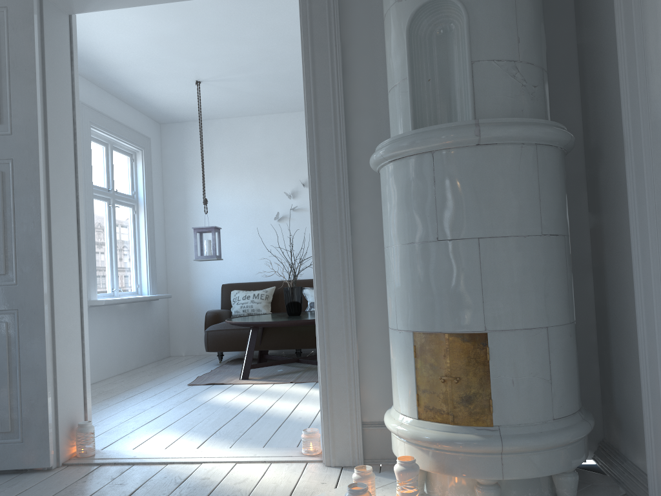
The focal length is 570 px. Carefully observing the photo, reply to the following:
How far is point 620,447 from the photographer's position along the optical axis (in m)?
2.26

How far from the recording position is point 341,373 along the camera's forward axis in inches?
101

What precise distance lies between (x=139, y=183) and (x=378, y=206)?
4.42m

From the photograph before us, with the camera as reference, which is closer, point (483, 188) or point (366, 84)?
point (483, 188)

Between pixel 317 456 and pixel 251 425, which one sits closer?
pixel 317 456

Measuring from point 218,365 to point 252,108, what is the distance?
114 inches

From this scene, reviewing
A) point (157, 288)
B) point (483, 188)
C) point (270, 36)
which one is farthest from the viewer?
point (157, 288)

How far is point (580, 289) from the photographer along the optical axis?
2.48 metres

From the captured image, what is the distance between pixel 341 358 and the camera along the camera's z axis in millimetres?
2559

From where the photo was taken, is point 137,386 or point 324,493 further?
point 137,386

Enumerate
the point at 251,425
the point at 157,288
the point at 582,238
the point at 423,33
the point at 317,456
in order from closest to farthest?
1. the point at 423,33
2. the point at 582,238
3. the point at 317,456
4. the point at 251,425
5. the point at 157,288

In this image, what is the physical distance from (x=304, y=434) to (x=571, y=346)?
130 cm

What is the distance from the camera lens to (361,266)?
103 inches

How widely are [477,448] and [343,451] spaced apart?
0.83m

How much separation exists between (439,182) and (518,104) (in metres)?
0.40

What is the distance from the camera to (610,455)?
2323 mm

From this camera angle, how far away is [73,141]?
3078 mm

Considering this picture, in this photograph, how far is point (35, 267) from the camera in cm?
271

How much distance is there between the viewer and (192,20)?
4.29m

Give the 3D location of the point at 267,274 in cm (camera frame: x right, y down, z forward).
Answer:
(-74, 18, 673)

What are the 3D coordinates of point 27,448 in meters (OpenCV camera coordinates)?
(-1.42, 0.89, 2.68)

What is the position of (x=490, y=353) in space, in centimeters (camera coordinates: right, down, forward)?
(54, 32, 191)

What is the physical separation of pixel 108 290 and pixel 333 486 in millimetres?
4082
